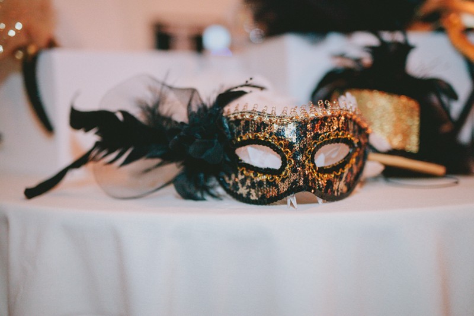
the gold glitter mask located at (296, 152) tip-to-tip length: 16 cm
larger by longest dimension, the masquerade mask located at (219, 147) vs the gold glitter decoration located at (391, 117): the masquerade mask
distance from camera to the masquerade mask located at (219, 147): 44 cm
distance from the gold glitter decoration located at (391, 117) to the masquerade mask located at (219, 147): 27 cm
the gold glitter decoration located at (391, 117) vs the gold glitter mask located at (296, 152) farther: the gold glitter decoration
